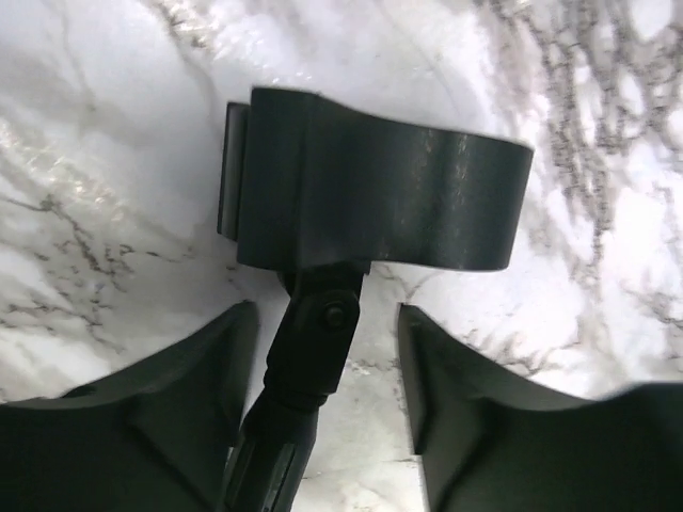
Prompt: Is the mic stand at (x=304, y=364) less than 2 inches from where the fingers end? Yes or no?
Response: Yes

